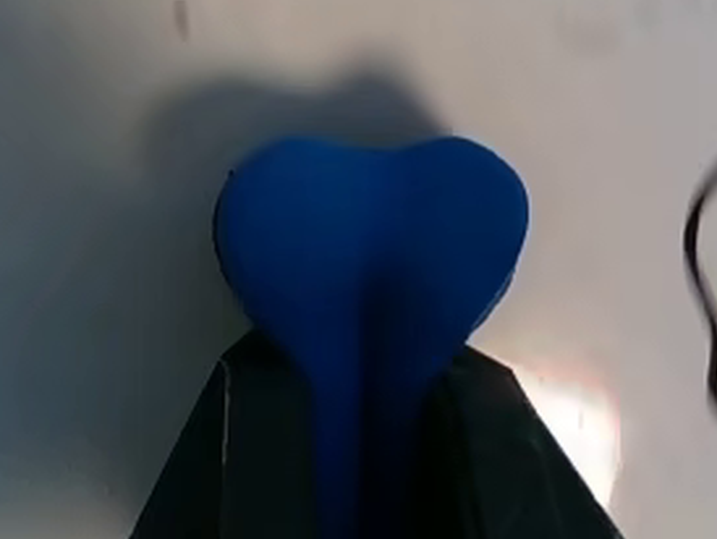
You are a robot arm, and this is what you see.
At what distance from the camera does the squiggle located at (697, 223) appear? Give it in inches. About 5.8 in from the camera.
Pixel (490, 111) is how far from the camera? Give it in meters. The camera is 0.134 m from pixel (490, 111).
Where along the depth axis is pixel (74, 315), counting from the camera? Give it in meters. 0.132 m, roughly.
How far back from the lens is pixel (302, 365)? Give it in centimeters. I'd estimate 10.6 cm.
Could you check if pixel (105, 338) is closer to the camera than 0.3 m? Yes
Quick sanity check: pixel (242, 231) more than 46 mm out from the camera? Yes
